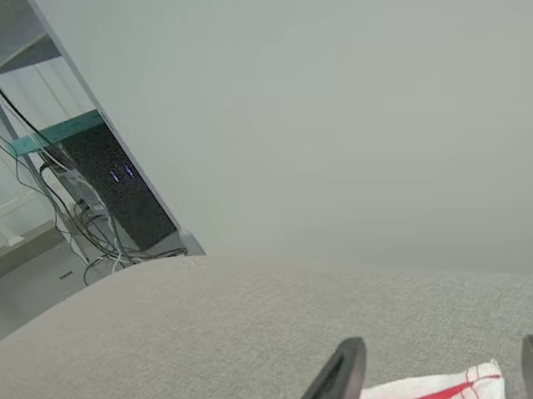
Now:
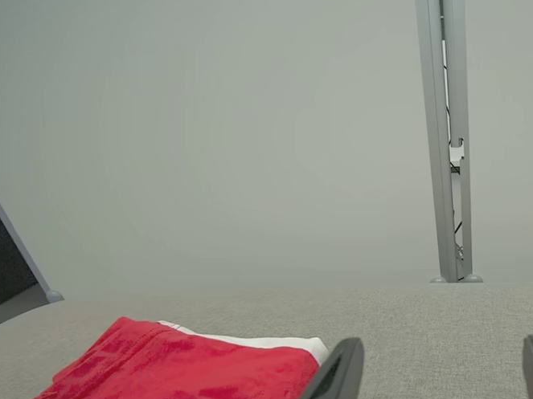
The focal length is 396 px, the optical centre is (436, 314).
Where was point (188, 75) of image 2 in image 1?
out of view
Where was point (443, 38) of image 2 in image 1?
out of view
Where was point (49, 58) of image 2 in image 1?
out of view
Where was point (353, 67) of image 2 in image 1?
out of view
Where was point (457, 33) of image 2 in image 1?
out of view
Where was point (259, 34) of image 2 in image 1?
out of view
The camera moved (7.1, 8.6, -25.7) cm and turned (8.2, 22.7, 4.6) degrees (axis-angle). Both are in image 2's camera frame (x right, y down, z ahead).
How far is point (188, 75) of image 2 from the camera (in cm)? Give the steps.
Match in image 1: out of view, so can't triangulate
Depth by eye ≈ 67.8 cm
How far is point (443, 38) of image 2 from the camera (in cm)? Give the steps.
Match in image 1: out of view, so can't triangulate
Depth by eye ≈ 62.0 cm
